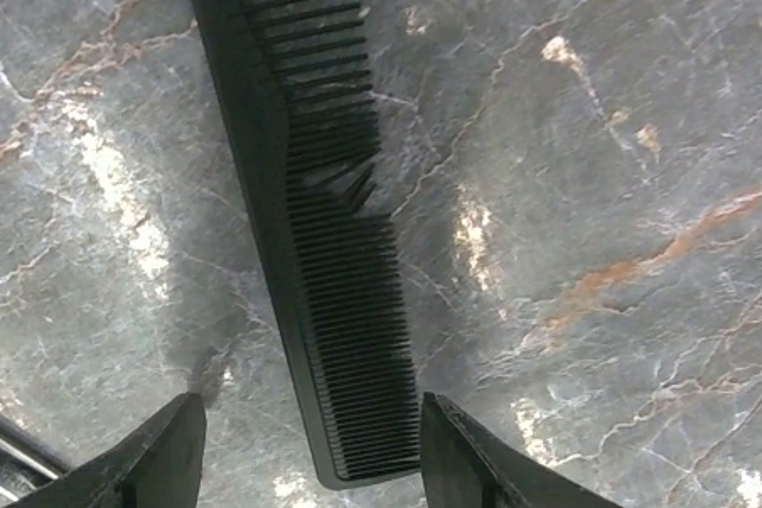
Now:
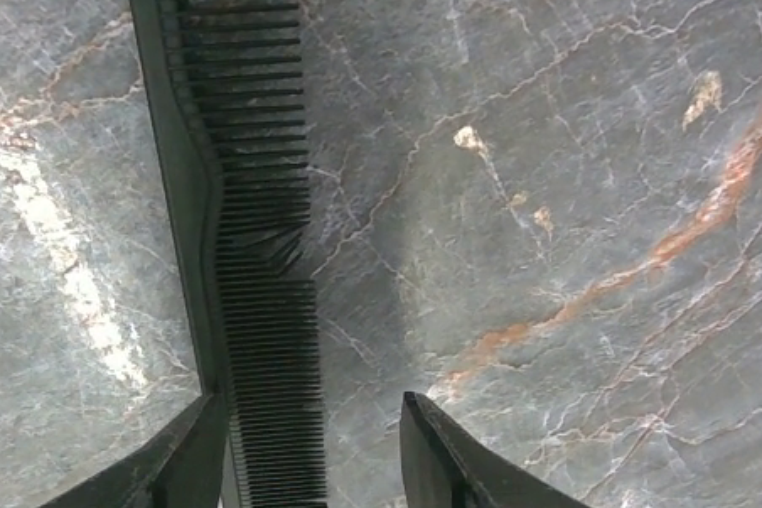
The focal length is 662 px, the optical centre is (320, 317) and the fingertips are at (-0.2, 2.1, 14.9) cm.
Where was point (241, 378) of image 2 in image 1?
[323, 331]
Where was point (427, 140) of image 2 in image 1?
[512, 56]
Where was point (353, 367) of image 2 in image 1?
[439, 316]
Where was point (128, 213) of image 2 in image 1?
[197, 159]
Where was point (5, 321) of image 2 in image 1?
[82, 280]
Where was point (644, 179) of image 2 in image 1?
out of view
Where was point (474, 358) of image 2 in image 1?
[573, 302]
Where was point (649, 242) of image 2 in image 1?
out of view
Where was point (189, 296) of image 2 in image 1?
[262, 244]
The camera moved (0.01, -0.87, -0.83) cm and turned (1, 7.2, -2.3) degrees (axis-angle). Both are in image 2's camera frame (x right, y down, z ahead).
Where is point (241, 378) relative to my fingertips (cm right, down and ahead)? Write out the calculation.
Match in image 1: (323, 331)
Lens distortion: small
Corrected for the turn = (323, 331) rotated by (-1, -7.2, 2.3) degrees = (239, 341)
Shift in y = 341 − 378 = -37 px
Pixels from centre = 341 − 317 = 24 px
Depth = (focal length × move down − pixels from centre × move ahead) / shift = (662 × (-0.87) − 24 × (-0.83)) / (-37) = (-575.94 − (-19.92)) / (-37) = -556.02 / (-37) = 15.0 cm
Right of the camera = (x − centre x) × depth / focal length = (241 − 320) × 15.0 / 662 = -1.8 cm
Down from the camera = (y − centre y) × depth / focal length = (378 − 317) × 15.0 / 662 = 1.4 cm
Offset = (right, down, depth) − fingertips = (-1.8, 1.4, 15.0) − (-0.2, 2.1, 14.9) = (-1.6, -0.7, 0.1) cm
Is that point where the fingertips would close? maybe
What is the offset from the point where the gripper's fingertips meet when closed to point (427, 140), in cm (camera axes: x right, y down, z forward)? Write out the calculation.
Match in image 1: (512, 56)
Lens distortion: small
Corrected for the turn = (512, 56) rotated by (-1, -7.2, 2.3) degrees = (433, 82)
Shift in y = 82 − 140 = -58 px
Pixels from centre = 82 − 317 = -235 px
Depth = (focal length × move down − pixels from centre × move ahead) / shift = (662 × (-0.87) − (-235) × (-0.83)) / (-58) = (-575.94 − 195.05) / (-58) = -770.99 / (-58) = 13.3 cm
Right of the camera = (x − centre x) × depth / focal length = (427 − 320) × 13.3 / 662 = 2.1 cm
Down from the camera = (y − centre y) × depth / focal length = (140 − 317) × 13.3 / 662 = -3.6 cm
Offset = (right, down, depth) − fingertips = (2.1, -3.6, 13.3) − (-0.2, 2.1, 14.9) = (2.3, -5.7, -1.6) cm
Is that point where the fingertips would close? no
